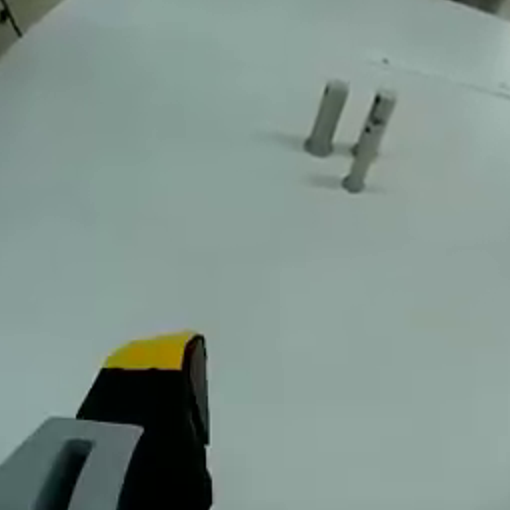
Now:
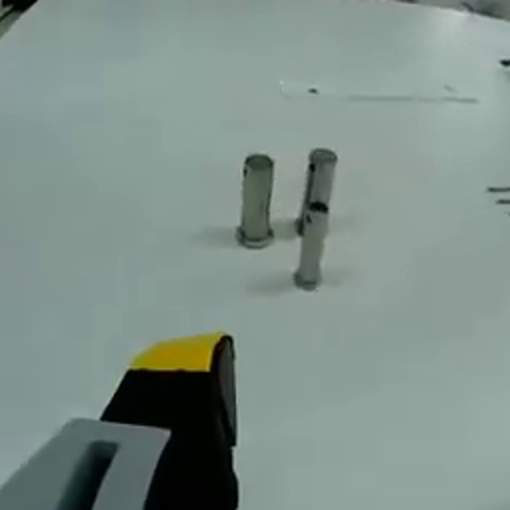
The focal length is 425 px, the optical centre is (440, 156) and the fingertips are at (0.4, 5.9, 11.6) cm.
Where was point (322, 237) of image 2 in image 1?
[371, 156]
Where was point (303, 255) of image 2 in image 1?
[353, 167]
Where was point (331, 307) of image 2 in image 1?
[369, 212]
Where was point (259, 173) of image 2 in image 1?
[335, 95]
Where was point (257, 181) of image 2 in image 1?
[332, 101]
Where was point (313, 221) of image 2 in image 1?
[367, 138]
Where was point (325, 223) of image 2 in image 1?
[376, 144]
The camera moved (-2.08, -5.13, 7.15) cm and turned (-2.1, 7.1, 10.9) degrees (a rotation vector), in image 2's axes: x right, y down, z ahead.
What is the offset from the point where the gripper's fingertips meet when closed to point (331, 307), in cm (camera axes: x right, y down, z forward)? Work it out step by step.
Same point in image 1: (369, 212)
Lens distortion: too large to triangulate
Depth ≈ 25.1 cm
Right of the camera ≈ -7.0 cm
Down from the camera ≈ 9.5 cm
Offset = (right, down, depth) − fingertips = (-7.0, 9.5, 25.1) − (0.4, 5.9, 11.6) = (-7.4, 3.6, 13.5) cm
Is that point where the fingertips would close? no
